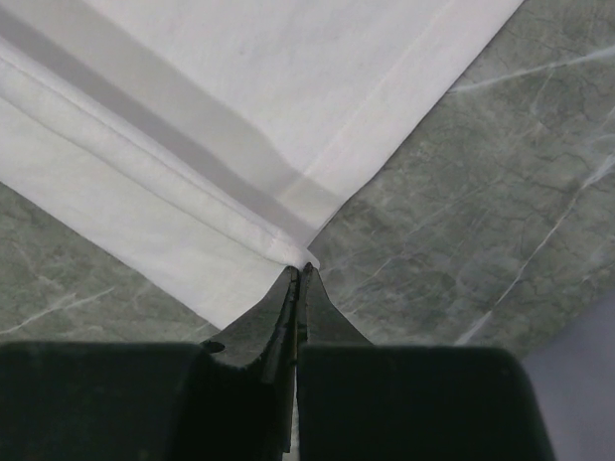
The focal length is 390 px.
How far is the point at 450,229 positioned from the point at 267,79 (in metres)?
0.114

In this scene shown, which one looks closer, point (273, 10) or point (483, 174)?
point (273, 10)

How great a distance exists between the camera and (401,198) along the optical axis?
191 millimetres

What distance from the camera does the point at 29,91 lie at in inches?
5.79

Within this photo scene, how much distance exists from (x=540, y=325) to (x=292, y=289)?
173 millimetres

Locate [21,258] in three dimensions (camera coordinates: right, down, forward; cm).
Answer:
(-15.0, 1.5, 20.5)

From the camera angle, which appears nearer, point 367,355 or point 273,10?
point 367,355

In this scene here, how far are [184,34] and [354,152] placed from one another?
8.9 centimetres

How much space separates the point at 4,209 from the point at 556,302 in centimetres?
29.4

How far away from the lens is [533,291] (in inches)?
8.24

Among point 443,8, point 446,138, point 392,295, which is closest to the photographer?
point 443,8

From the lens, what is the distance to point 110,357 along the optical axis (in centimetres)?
3.4

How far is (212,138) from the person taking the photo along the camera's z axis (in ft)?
0.593

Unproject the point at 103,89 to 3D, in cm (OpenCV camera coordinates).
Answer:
(-9.0, -6.2, 17.3)

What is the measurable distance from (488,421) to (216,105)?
17.1cm

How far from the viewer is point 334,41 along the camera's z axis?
0.539 ft

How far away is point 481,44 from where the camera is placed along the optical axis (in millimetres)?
163

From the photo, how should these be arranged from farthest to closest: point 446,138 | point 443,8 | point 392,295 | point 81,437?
1. point 392,295
2. point 446,138
3. point 443,8
4. point 81,437

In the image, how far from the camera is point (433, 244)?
0.656ft

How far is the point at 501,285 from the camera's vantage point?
208 mm

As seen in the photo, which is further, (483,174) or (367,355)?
(483,174)

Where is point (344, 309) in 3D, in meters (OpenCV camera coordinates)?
(0.020, 0.043, 0.215)

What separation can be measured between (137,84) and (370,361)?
177 mm
